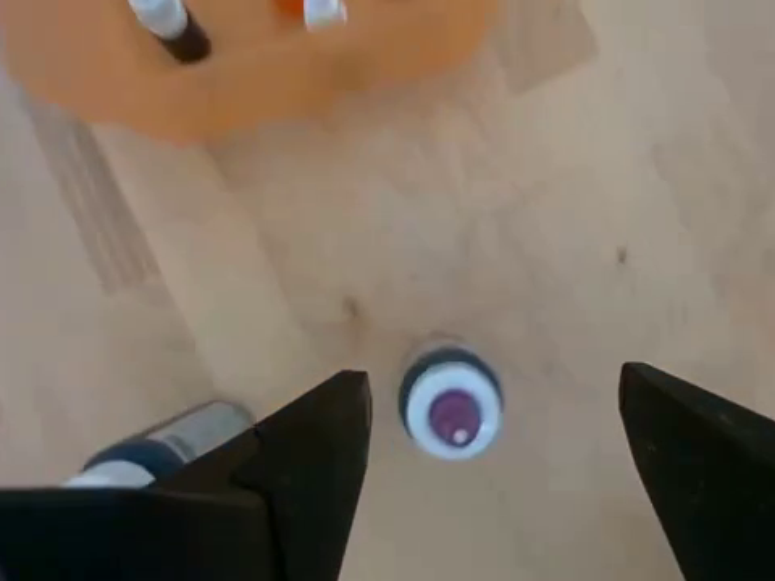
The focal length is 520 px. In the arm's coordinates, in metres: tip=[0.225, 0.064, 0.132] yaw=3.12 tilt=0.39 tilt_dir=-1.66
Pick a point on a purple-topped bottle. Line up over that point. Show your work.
Purple-topped bottle: pixel (452, 405)
Going straight down, the gripper lands at: (463, 340)
Error right in the picture: about -0.009 m
Error up in the picture: about -0.012 m
Picture right, in the arm's axes = (cos(yaw), sin(yaw)) = (cos(3.12), sin(3.12)) = (-1.000, 0.022)
Picture up, in the arm's axes = (-sin(yaw), cos(yaw)) = (-0.022, -1.000)
Move = error right * picture right + error up * picture up = -0.009 * (-1.000, 0.022) + (-0.012) * (-0.022, -1.000) = (0.009, 0.012) m
Goal = tip + move = (0.225, 0.064) + (0.009, 0.012) = (0.234, 0.076) m
Length of the move = sqrt(0.009^2 + 0.012^2) = 0.015 m
Lined up before moving (within 0.02 m)? 0.015 < 0.02, so yes
